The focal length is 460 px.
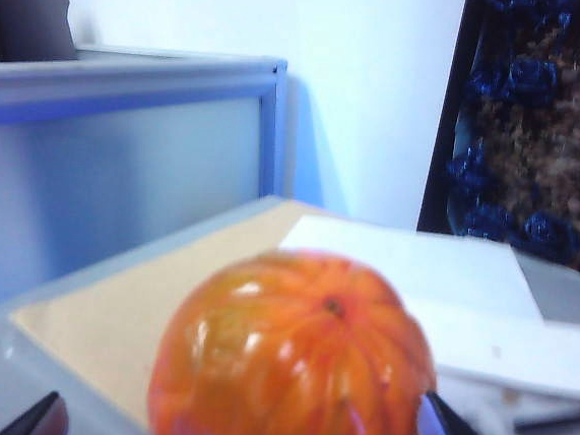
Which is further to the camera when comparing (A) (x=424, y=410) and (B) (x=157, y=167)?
(B) (x=157, y=167)

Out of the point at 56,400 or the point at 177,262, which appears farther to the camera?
the point at 177,262

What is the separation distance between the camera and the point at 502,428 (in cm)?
16.5

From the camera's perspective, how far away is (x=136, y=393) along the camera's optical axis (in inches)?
6.97

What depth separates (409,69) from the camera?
0.640 meters

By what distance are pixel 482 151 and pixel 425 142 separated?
0.170 m

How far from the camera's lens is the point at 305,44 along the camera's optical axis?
2.357 feet

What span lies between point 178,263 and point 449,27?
50.0 cm

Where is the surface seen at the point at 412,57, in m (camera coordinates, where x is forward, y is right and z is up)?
(0.632, 0.167, 0.218)

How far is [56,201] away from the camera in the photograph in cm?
46.7

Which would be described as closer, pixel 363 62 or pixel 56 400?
pixel 56 400

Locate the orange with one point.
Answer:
(291, 360)

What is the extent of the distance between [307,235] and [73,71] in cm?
28.8

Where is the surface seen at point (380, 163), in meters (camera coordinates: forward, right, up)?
(0.702, 0.137, 0.083)

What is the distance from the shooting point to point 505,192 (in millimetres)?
474

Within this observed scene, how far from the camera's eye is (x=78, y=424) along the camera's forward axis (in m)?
0.092

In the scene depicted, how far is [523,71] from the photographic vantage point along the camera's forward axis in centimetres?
47.3

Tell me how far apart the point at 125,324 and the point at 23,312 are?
0.176ft
